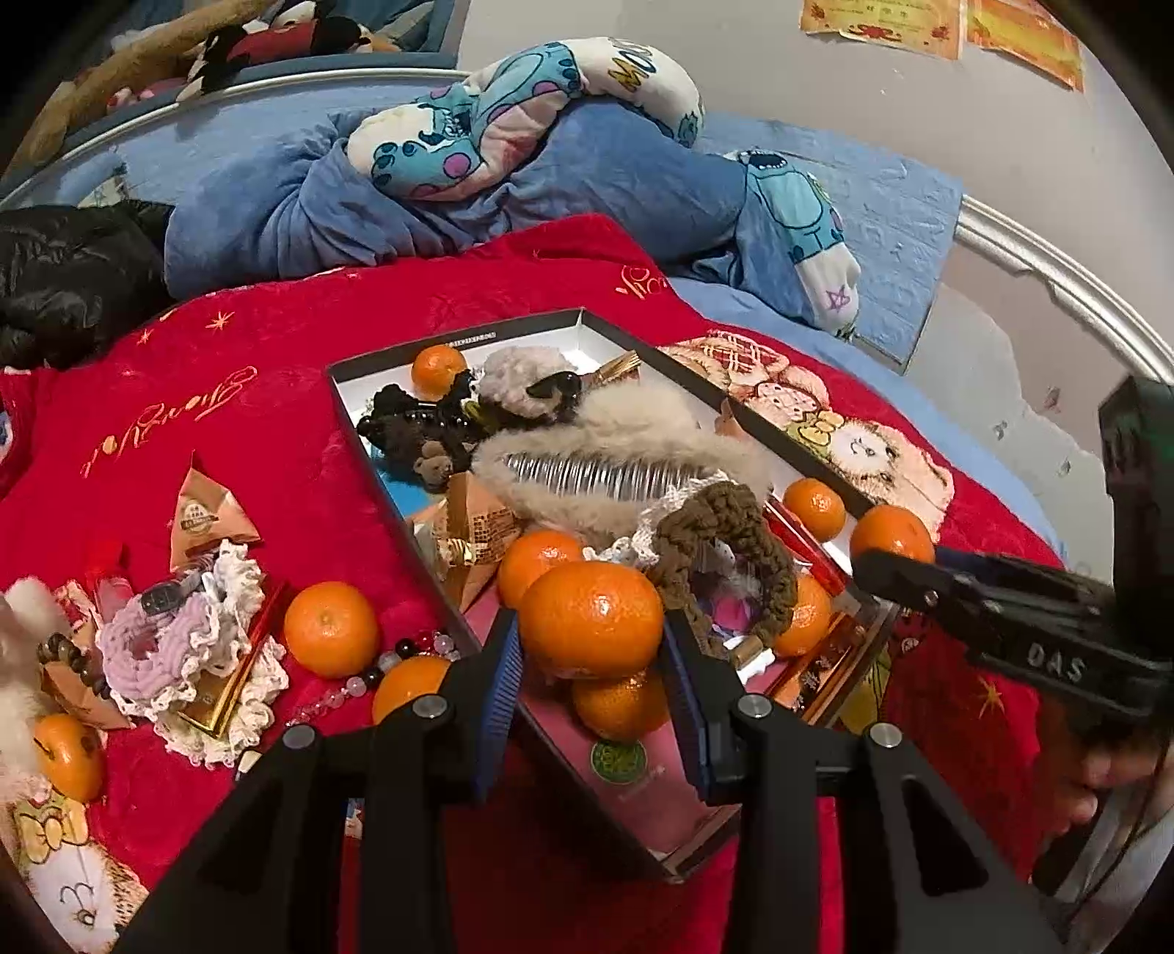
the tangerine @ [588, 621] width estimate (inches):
1.4
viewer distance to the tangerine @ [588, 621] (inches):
4.0
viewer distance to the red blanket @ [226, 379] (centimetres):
29.0
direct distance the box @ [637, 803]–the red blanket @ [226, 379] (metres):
0.430
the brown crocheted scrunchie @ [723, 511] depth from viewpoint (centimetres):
13.3
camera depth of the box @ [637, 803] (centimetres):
12.8
